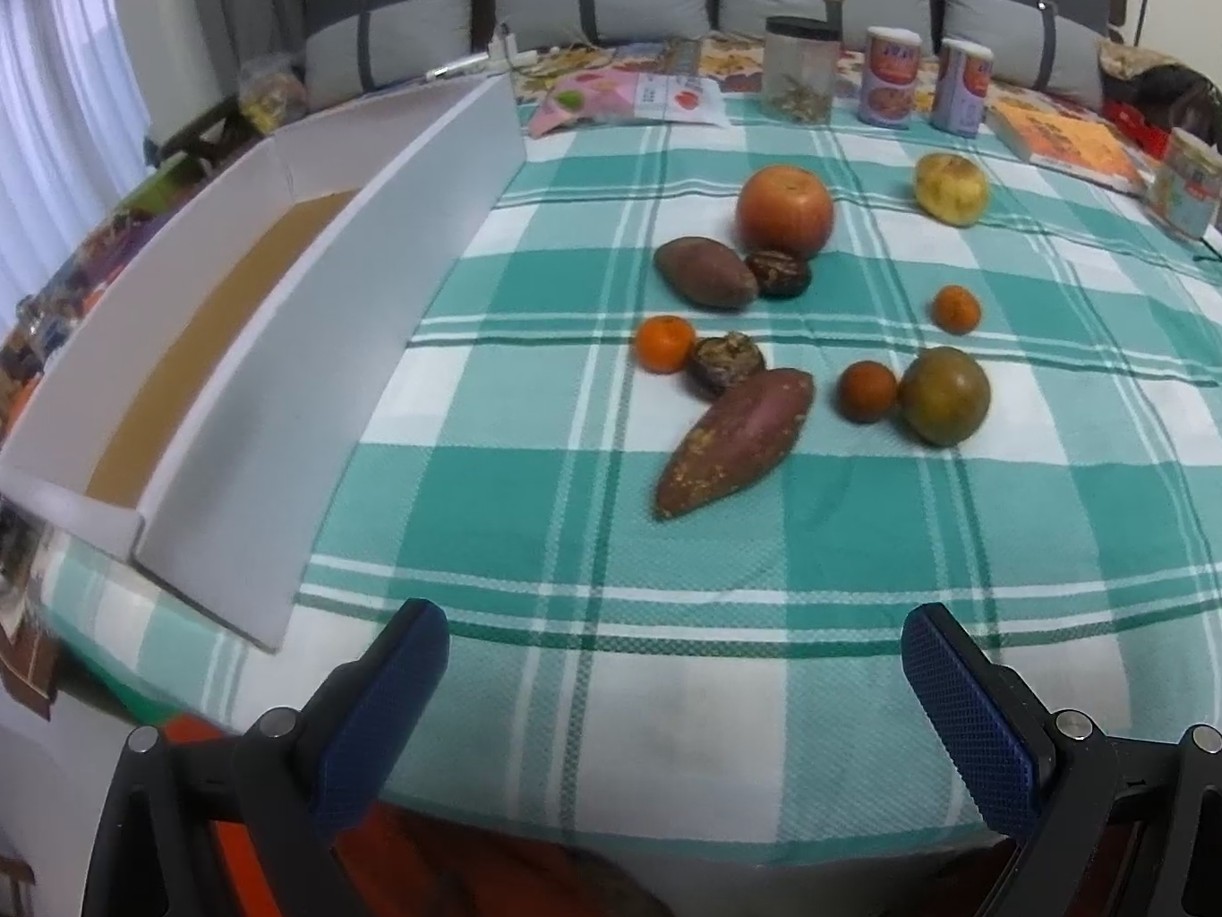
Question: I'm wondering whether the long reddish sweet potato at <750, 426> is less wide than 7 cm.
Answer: yes

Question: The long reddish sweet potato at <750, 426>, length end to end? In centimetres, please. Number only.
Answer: 9.3

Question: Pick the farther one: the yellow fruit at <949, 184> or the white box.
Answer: yellow fruit

